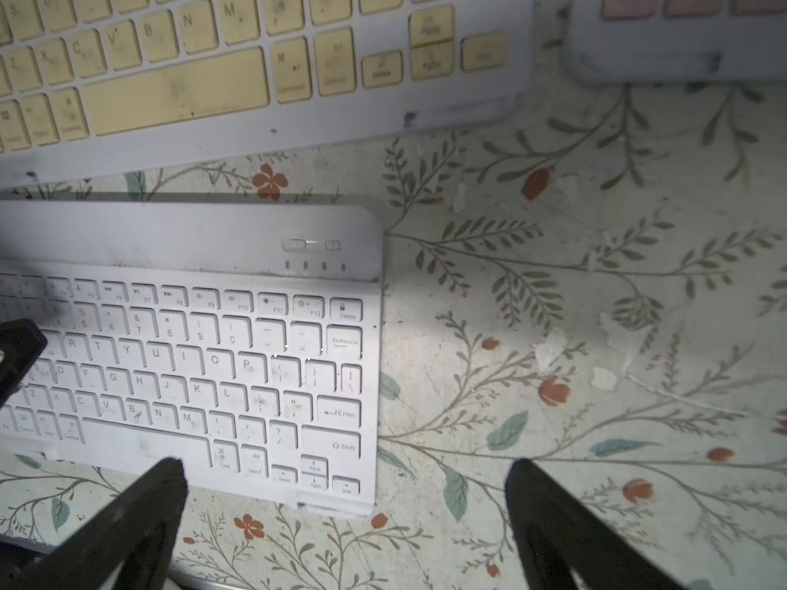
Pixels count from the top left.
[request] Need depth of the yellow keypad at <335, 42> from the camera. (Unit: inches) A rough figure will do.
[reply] 5
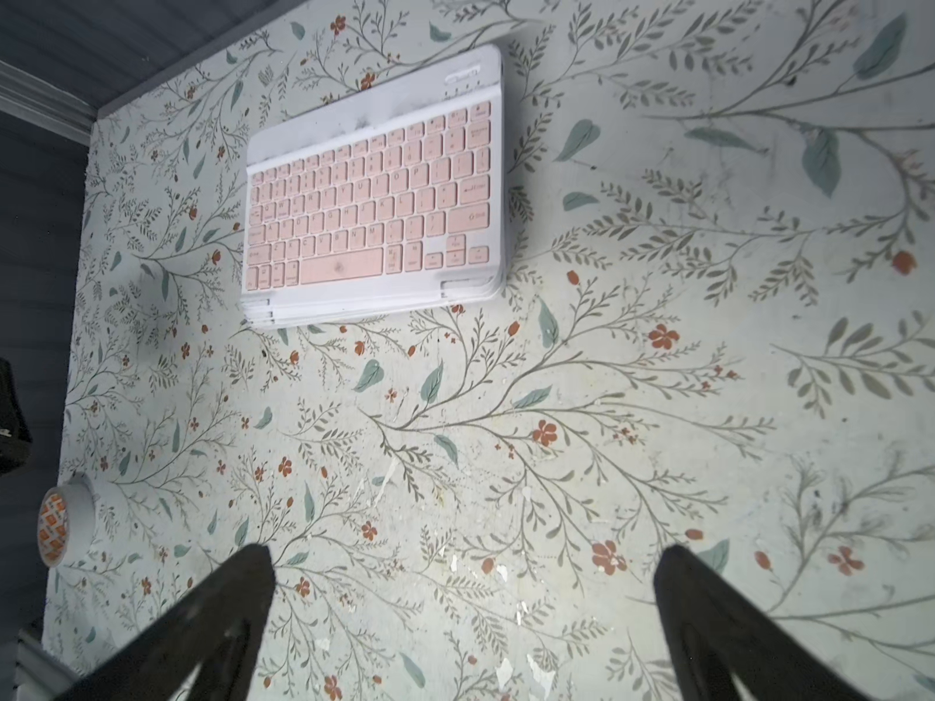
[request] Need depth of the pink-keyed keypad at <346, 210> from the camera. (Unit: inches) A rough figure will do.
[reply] 12
